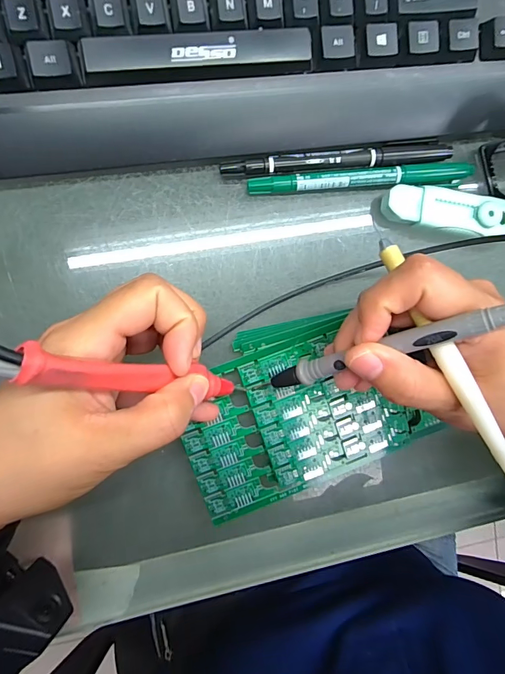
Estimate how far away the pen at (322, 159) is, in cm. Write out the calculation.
Edges: (220, 170), (453, 151)
Physical size parallel to the image plane ~ 13.9 cm
Size in pixels = sqrt((453 - 220)**2 + (170 - 151)**2) = 234 px
Focal length ~ 400 px
Depth = focal length * physical size / size in pixels = 400 * 13.9 / 234 = 23.8 cm
